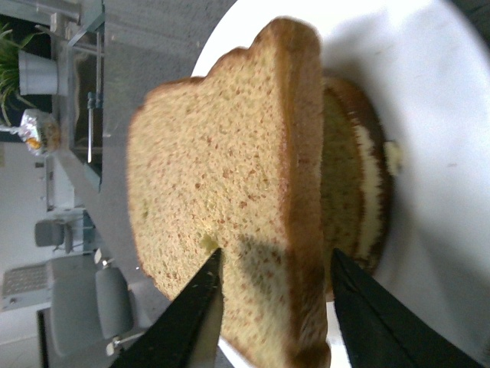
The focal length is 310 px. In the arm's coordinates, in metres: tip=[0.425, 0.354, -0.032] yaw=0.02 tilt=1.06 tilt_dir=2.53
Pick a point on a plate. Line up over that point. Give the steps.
Plate: at (414, 54)
Where the gripper would land: (269, 256)
Gap right in the image ~ 0.025 m
Gap up in the image ~ 0.070 m
Image right, in the arm's axes = (cos(yaw), sin(yaw)) = (cos(0.02), sin(0.02)) = (1.000, 0.020)
Image up, in the arm's axes = (-sin(yaw), cos(yaw)) = (-0.020, 1.000)
Move = gap right * image right + gap up * image up = 0.025 * (1.000, 0.020) + 0.070 * (-0.020, 1.000) = (0.024, 0.071) m
Goal = tip + move = (0.425, 0.354) + (0.024, 0.071) = (0.449, 0.425) m
Length of the move = sqrt(0.024**2 + 0.071**2) = 0.075 m
Already lined up (within 0.02 m)? 0.075 >= 0.02, so no
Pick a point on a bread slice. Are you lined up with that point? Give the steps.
Bread slice: at (223, 166)
Where the gripper would land: (269, 256)
Gap right in the image ~ -0.021 m
Gap up in the image ~ 0.030 m
Image right, in the arm's axes = (cos(yaw), sin(yaw)) = (cos(0.02), sin(0.02)) = (1.000, 0.020)
Image up, in the arm's axes = (-sin(yaw), cos(yaw)) = (-0.020, 1.000)
Move = gap right * image right + gap up * image up = -0.021 * (1.000, 0.020) + 0.030 * (-0.020, 1.000) = (-0.022, 0.030) m
Goal = tip + move = (0.425, 0.354) + (-0.022, 0.030) = (0.403, 0.384) m
Length of the move = sqrt((-0.022)**2 + 0.030**2) = 0.037 m
Lined up (within 0.02 m)? 0.037 >= 0.02, so no
